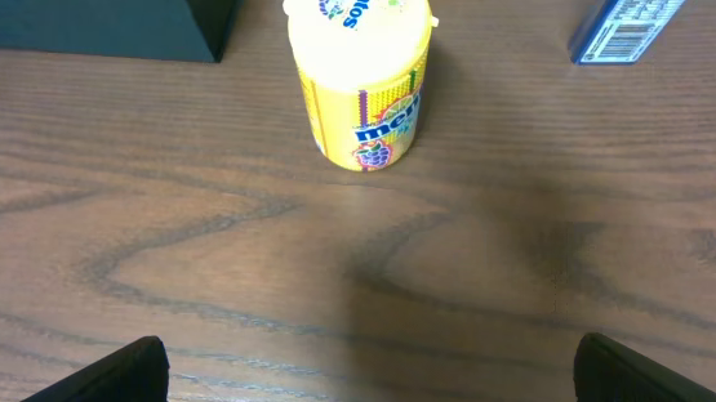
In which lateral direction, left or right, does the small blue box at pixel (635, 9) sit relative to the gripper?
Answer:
right
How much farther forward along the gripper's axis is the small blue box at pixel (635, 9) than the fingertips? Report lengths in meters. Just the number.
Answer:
0.168
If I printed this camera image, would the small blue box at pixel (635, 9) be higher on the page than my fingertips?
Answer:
yes
